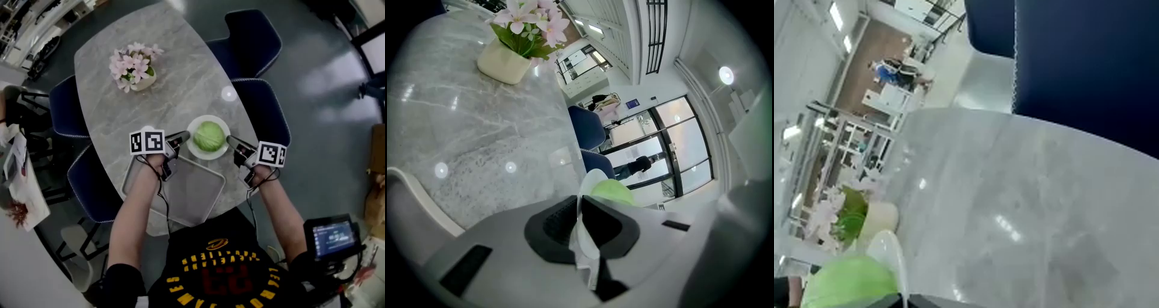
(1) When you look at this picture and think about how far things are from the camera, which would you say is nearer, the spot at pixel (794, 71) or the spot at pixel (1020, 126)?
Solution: The spot at pixel (1020, 126)
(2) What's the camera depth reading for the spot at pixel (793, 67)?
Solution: 112 inches
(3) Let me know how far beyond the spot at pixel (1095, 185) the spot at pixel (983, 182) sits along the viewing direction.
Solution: 4 inches
